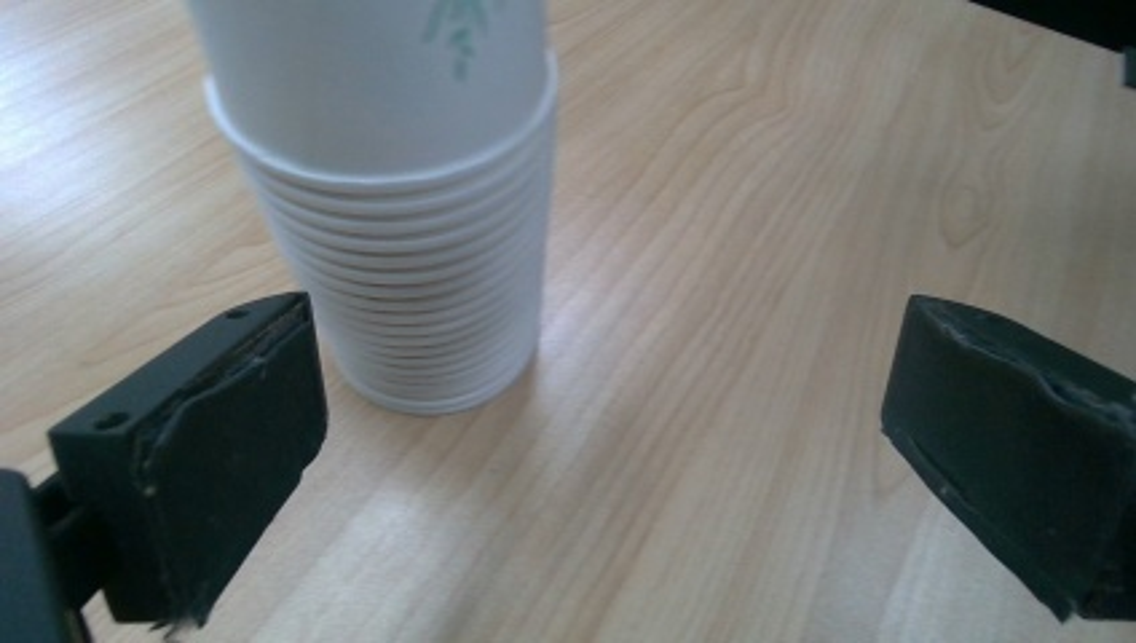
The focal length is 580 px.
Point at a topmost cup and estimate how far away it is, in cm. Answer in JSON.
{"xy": [373, 87], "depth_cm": 9.3}
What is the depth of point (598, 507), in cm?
17.4
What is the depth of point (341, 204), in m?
0.109
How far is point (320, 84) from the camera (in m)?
0.092
